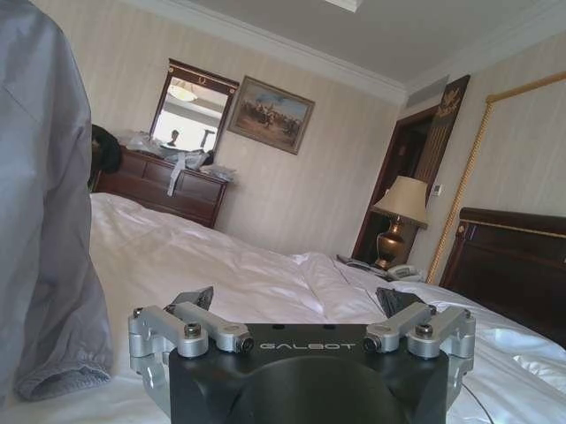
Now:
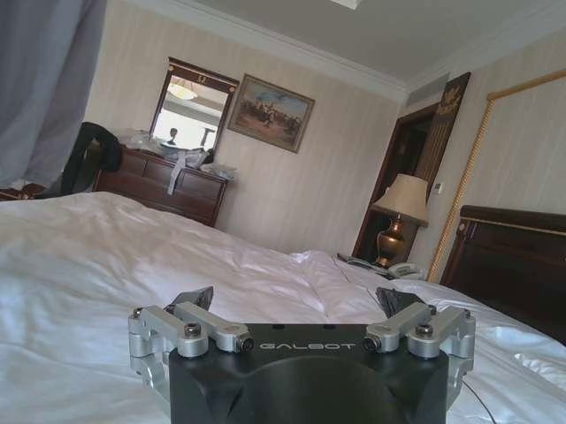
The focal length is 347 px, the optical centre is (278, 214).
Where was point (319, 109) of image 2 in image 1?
[319, 110]
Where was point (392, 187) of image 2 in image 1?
[391, 189]
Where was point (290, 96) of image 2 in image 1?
[290, 98]
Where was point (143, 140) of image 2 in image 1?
[143, 141]
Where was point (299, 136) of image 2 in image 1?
[299, 138]
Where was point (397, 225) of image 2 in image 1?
[396, 227]
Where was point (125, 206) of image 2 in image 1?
[124, 207]
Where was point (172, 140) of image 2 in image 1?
[172, 142]
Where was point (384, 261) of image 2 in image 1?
[383, 262]
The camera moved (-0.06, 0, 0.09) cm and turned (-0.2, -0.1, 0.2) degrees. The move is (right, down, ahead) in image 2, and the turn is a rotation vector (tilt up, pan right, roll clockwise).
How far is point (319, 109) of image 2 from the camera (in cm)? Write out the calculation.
In image 1: (319, 110)
Lens distortion: small
Without the rotation = (319, 110) rotated by (0.2, 0.1, -0.2) degrees = (319, 109)
Shift in x = 319 - 319 = 0 px, too small to triangulate
Depth by eye: about 383.3 cm
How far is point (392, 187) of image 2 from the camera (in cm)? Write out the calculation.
In image 1: (391, 189)
Lens distortion: small
Without the rotation = (391, 189) rotated by (0.2, 0.1, -0.2) degrees = (392, 187)
Shift in x = 392 - 392 = 0 px, too small to triangulate
Depth by eye: about 267.2 cm
